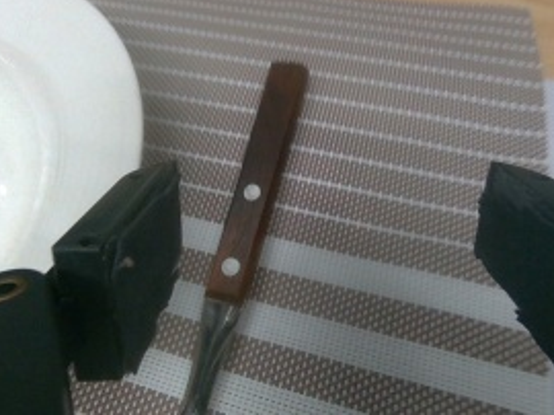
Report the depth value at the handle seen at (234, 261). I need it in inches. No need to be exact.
Approx. 6in.

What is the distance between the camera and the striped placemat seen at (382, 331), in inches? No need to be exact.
Approx. 5in.

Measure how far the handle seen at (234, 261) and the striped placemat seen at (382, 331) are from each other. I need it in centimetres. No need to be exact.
Approx. 5cm.

